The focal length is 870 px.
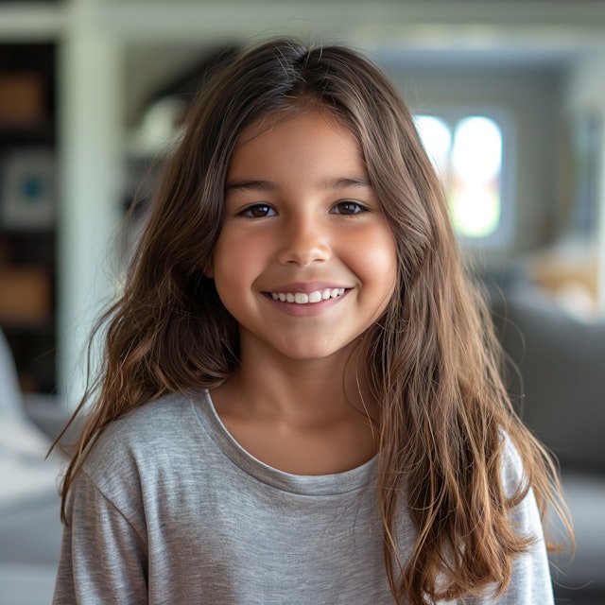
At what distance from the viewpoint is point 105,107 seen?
4.60m

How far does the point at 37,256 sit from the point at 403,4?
7.73 ft

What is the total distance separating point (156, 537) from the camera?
88 cm

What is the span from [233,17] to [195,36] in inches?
8.4

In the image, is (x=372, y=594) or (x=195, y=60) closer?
(x=372, y=594)

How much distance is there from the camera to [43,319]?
182 inches

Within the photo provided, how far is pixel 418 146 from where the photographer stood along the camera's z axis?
0.96 meters

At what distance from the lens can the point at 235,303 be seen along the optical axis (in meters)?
0.88

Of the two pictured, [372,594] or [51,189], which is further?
[51,189]

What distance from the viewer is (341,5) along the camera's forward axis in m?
4.26

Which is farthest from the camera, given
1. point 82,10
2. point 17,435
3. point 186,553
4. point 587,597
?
point 82,10

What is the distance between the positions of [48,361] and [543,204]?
19.4 feet

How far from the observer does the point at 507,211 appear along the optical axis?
921 centimetres

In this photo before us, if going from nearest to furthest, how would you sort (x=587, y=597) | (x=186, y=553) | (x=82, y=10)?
1. (x=186, y=553)
2. (x=587, y=597)
3. (x=82, y=10)

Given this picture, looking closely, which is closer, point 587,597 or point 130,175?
point 587,597

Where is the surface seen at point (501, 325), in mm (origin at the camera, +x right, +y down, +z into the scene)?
(523, 61, 2281)

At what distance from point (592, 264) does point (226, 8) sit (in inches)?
166

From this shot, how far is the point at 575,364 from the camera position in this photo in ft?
7.11

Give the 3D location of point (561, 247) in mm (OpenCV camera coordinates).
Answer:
(2434, -519, 8141)

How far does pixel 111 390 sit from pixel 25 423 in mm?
1513

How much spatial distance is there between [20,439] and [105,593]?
4.50 feet

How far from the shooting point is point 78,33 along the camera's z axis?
4.40 metres

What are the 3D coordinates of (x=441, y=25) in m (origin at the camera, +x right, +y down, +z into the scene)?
(0.68, -1.35, 4.23)
